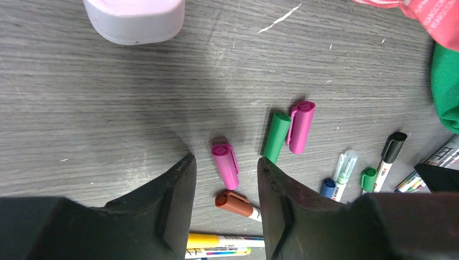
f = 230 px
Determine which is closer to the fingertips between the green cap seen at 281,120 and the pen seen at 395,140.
the green cap
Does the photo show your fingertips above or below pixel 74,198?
above
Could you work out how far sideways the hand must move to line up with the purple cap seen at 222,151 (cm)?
left 0.2 centimeters
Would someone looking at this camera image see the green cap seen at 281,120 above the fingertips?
yes
